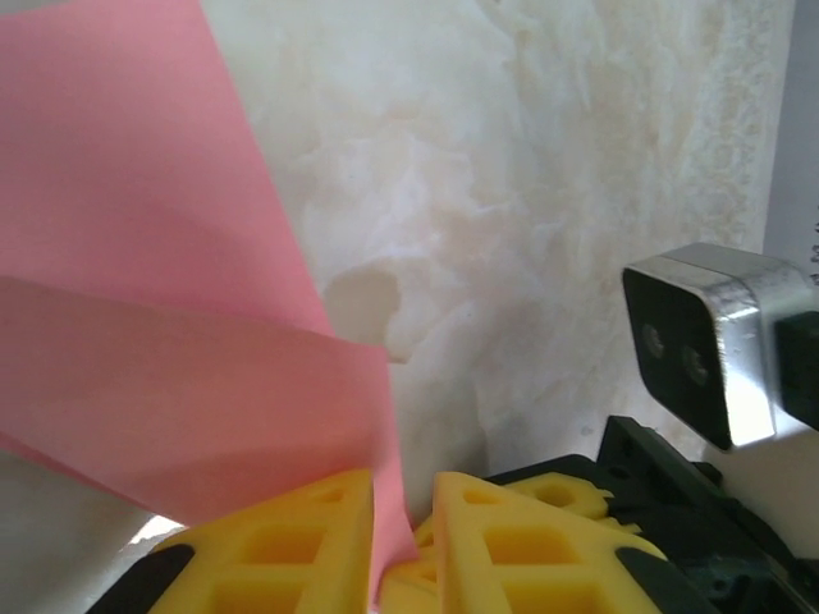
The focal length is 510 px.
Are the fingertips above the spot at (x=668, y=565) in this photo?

yes

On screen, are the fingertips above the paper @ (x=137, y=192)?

no

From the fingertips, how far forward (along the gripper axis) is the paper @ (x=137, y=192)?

0.011 metres

